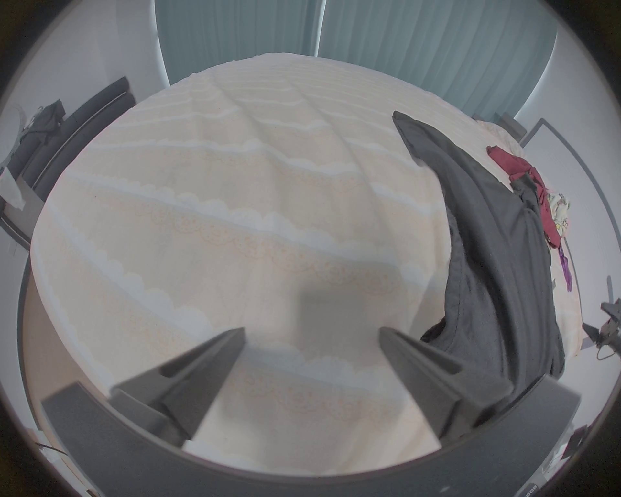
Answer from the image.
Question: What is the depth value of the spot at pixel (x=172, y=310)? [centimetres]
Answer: Looks like 8.0 centimetres.

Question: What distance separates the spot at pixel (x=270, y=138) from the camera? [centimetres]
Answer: Approximately 15.7 centimetres.

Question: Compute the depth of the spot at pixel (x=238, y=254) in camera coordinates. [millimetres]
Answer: The spot at pixel (x=238, y=254) sits about 101 millimetres away.

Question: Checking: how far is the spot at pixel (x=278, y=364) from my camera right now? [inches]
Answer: That's 3.0 inches.

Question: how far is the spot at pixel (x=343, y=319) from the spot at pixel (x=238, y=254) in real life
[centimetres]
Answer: approx 7.5 centimetres

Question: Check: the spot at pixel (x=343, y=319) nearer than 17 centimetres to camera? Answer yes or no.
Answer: Yes

